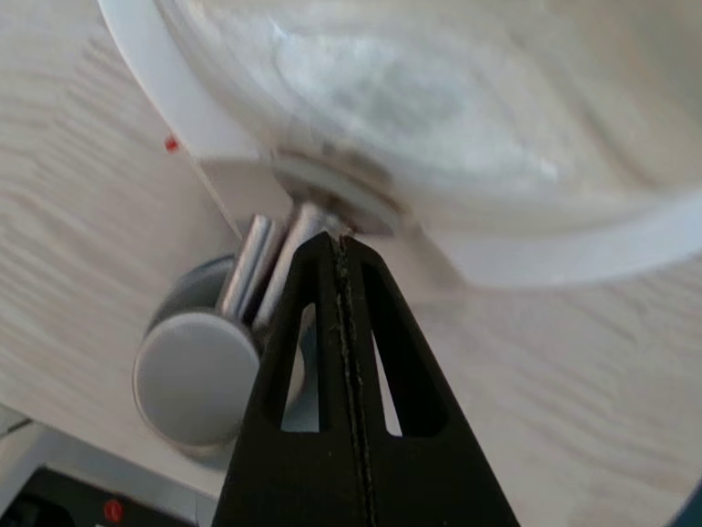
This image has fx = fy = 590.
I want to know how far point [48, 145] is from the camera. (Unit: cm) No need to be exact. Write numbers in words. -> Thirty-six centimetres
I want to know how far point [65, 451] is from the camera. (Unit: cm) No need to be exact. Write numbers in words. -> Eighty-four centimetres
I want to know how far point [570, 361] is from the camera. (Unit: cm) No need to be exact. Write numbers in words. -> Thirty-nine centimetres
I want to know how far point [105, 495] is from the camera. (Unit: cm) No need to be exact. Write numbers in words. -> Eighty-three centimetres
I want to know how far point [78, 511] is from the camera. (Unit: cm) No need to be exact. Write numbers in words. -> Eighty-two centimetres
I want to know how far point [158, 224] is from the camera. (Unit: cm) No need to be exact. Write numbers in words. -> Thirty-six centimetres
